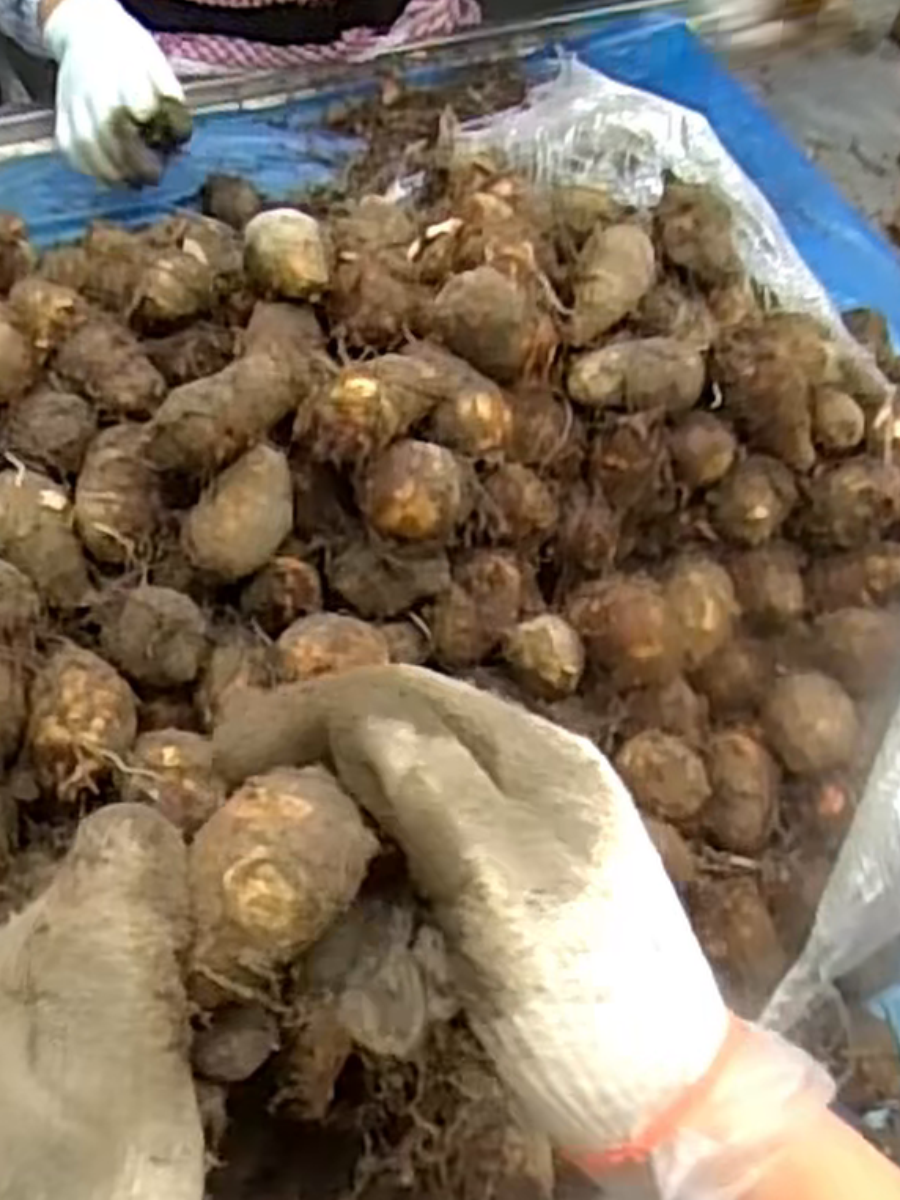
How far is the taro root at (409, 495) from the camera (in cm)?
45.0
